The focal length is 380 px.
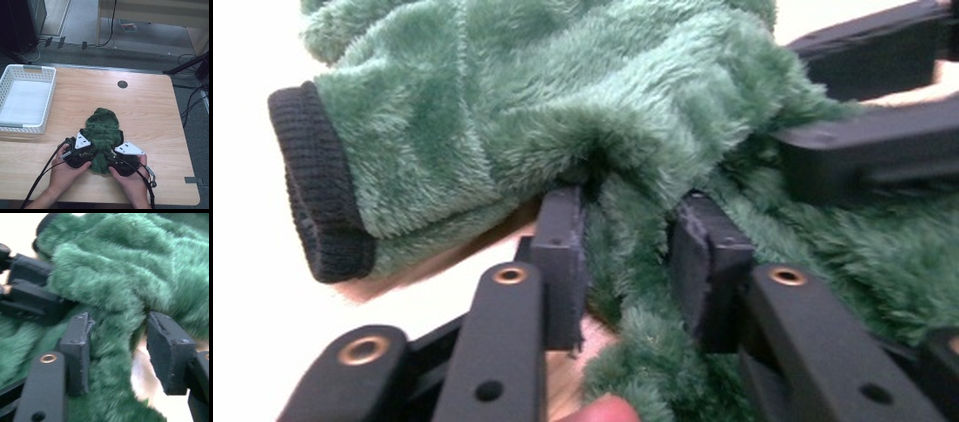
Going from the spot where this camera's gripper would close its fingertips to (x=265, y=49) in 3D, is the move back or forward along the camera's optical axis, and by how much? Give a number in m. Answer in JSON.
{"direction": "forward", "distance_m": 0.027}

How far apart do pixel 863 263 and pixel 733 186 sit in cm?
3.7

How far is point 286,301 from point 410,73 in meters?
0.068

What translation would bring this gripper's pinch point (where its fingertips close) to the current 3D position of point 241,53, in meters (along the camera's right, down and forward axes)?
(-0.134, -0.063, 0.024)

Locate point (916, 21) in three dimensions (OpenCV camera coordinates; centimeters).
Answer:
(9.4, -5.3, 10.7)

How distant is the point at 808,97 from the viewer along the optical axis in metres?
0.103

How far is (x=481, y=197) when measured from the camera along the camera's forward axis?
10.6 centimetres

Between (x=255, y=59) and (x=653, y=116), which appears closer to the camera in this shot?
(x=653, y=116)

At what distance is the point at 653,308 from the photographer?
3.66 inches

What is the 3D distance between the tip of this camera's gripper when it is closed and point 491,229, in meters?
0.039

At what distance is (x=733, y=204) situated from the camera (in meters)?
0.109

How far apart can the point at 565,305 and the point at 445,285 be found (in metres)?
0.047

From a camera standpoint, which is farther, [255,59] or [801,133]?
[255,59]

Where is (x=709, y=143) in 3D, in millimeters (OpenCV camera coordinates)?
(33, -18, 99)

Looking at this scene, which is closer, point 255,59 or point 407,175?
point 407,175

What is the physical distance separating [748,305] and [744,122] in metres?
0.053

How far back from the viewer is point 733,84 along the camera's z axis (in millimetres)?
100

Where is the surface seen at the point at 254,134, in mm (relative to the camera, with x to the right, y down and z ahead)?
(-104, -24, 119)

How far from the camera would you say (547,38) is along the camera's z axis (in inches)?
4.30

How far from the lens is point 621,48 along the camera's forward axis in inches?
4.17

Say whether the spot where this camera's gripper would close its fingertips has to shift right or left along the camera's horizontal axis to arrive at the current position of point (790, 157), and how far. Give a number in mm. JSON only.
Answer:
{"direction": "right", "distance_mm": 42}

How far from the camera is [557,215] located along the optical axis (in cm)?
8.7

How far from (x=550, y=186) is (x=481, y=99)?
0.031 metres

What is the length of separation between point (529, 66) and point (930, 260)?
0.370 feet

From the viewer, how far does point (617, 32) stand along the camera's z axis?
0.349 feet
